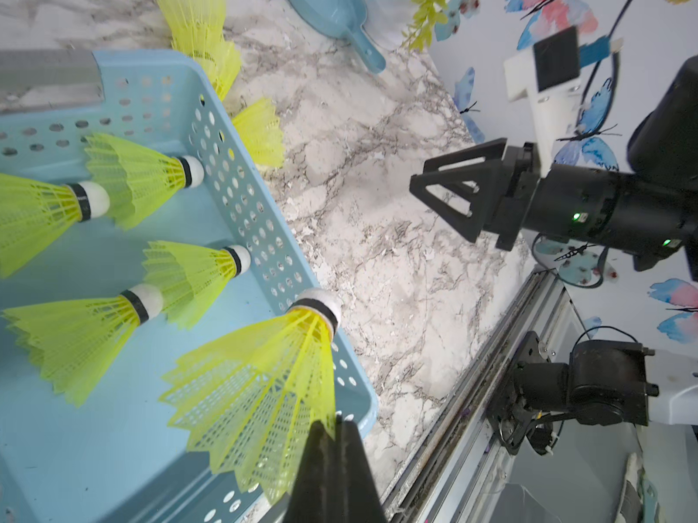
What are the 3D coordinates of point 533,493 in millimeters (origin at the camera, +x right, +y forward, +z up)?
(255, 424, -303)

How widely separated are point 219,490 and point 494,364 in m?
0.41

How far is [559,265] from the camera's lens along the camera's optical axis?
2.190 feet

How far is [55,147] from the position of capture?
19.4cm

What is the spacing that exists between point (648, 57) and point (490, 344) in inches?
18.29

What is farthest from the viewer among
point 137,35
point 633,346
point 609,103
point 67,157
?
point 609,103

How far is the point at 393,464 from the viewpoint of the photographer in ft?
1.04

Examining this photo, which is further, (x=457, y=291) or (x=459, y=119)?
(x=459, y=119)

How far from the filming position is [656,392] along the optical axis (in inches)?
13.02

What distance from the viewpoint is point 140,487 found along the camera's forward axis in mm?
191

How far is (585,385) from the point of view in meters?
0.36

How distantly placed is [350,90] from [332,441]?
1.514 ft

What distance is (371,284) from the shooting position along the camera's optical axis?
0.37 m

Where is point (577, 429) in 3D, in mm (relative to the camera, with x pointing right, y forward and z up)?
(394, 537, -275)

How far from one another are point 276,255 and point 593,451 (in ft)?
2.17

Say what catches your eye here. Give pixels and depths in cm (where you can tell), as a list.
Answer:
- storage box (63,452): 17.4 cm
- held shuttlecock (262,385)

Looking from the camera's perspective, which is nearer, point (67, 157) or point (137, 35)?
point (67, 157)

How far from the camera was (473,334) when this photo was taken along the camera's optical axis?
45.8 centimetres
